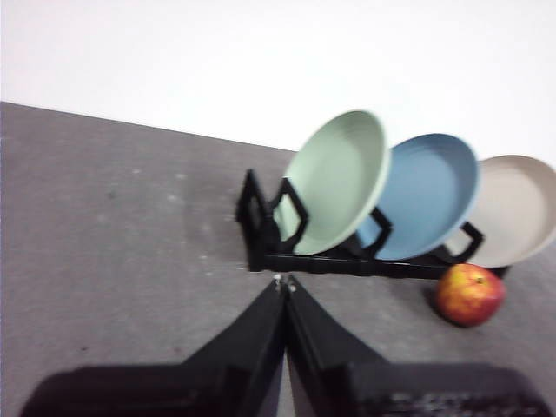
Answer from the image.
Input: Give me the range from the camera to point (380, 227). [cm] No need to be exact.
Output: 52cm.
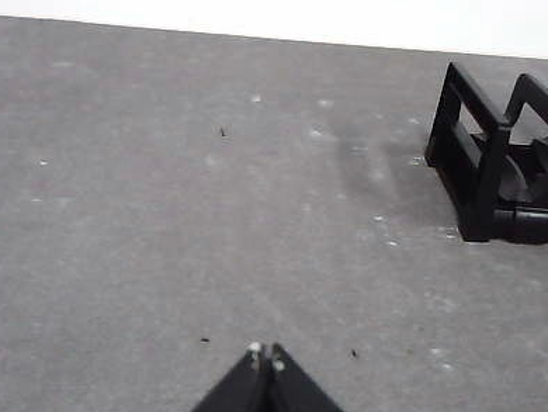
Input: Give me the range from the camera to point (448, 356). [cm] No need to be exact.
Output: 32cm.
